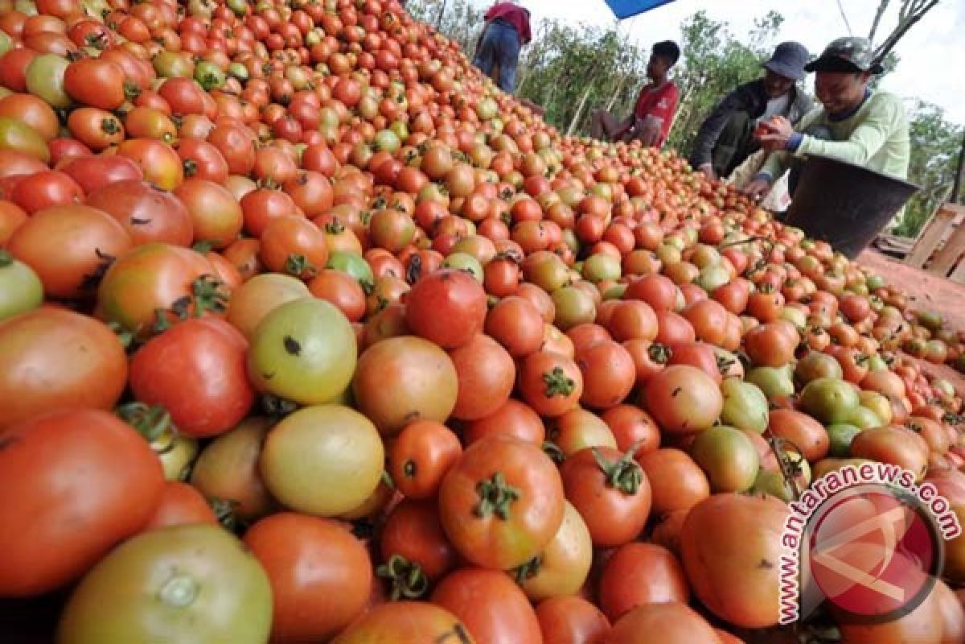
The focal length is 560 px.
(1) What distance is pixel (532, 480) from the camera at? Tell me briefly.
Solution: The camera is 0.72 metres from pixel (532, 480).
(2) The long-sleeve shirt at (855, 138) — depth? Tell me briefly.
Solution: About 2.23 metres from the camera.
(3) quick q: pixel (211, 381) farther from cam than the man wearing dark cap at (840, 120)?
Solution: No.
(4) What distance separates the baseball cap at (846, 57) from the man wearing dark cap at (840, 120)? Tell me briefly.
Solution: About 0.28 metres, straight-line.
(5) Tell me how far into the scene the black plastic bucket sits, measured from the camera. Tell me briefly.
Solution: Somewhere near 2.09 metres.
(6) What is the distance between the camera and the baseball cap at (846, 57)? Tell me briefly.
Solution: I'd say 2.14 metres.
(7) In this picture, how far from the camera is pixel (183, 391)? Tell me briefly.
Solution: I'd estimate 0.71 metres.
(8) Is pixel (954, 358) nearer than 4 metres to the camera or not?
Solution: Yes.
